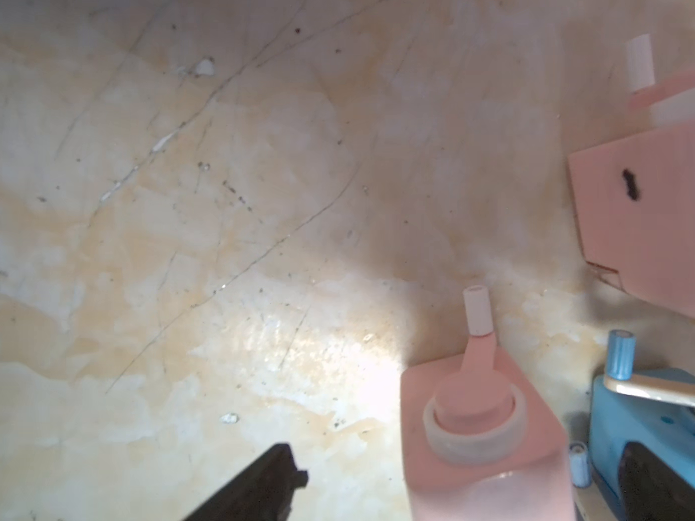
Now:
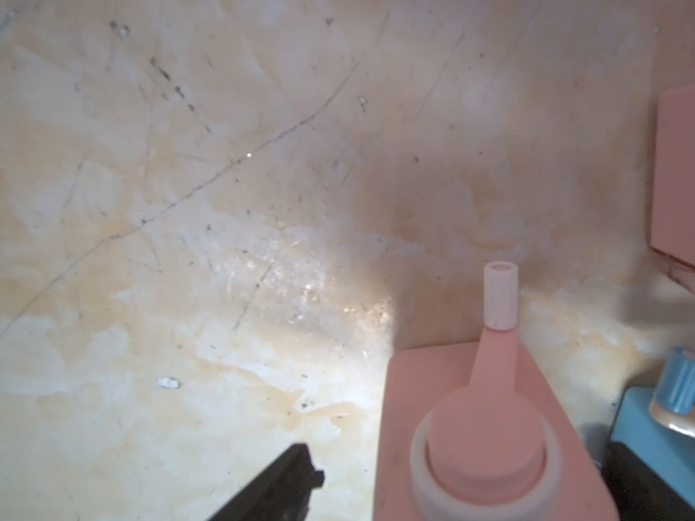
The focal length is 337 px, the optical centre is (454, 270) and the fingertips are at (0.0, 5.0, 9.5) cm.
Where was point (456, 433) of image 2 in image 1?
[451, 394]
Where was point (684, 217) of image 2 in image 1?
[598, 235]
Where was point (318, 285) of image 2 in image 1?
[342, 323]
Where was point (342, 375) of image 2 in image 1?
[365, 394]
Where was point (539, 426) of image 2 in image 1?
[509, 386]
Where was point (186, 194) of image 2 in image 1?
[245, 268]
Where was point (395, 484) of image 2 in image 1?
[415, 443]
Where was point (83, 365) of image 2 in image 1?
[164, 411]
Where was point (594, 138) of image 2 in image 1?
[530, 190]
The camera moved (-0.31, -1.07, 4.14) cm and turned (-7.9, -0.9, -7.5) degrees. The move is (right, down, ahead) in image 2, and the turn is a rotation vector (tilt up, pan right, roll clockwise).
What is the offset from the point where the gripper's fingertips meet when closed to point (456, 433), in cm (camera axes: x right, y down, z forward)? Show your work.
In image 1: (451, 394)
Lens distortion: small
Corrected for the turn = (451, 394) rotated by (7.9, 0.9, 7.5) degrees = (444, 343)
Parallax in y = 343 - 433 = -90 px
Pixels from centre = 343 - 270 = 73 px
Depth = (focal length · move down - pixels from centre · move ahead) / parallax = (337 · (-1.07) - 73 · 4.14) / (-90) = (-360.59 - 302.22) / (-90) = -662.81 / (-90) = 7.4 cm
Right of the camera ≈ 0.0 cm
Down from the camera ≈ 3.3 cm
From the fingertips = (right, down, depth) - fingertips = (0.0, 3.3, 7.4) - (0.0, 5.0, 9.5) = (0.0, -1.7, -2.1) cm
Between the fingers? no
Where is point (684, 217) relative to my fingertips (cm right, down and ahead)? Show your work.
In image 1: (598, 235)
Lens distortion: small
Corrected for the turn = (598, 235) rotated by (7.9, 0.9, 7.5) degrees = (614, 207)
Parallax in x = 614 - 684 = -70 px
Pixels from centre = 614 - 454 = 160 px
Depth = (focal length · move right - pixels from centre · move ahead) / parallax = (337 · (-0.31) - 160 · 4.14) / (-70) = (-104.47 - 662.4) / (-70) = -766.87 / (-70) = 11.0 cm
Right of the camera = (x - centre x) · depth / focal length = (684 - 454) · 11.0 / 337 = 7.5 cm
Down from the camera = (y - centre y) · depth / focal length = (217 - 270) · 11.0 / 337 = -1.7 cm
From the fingertips = (right, down, depth) - fingertips = (7.5, -1.7, 11.0) - (0.0, 5.0, 9.5) = (7.5, -6.7, 1.5) cm
Between the fingers? no
